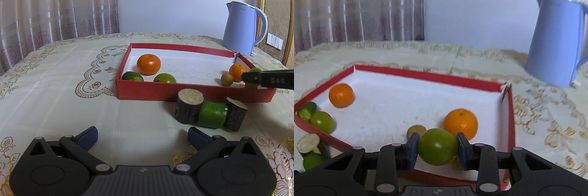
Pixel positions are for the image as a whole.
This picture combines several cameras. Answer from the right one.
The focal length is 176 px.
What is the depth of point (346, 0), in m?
0.840
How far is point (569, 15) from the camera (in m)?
0.293
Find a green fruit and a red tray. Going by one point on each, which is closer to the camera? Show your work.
Green fruit: pixel (437, 146), depth ≈ 12.0 cm
Red tray: pixel (430, 77), depth ≈ 31.4 cm
Comparison: 12.0 < 31.4
Answer: green fruit
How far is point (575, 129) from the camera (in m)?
0.227
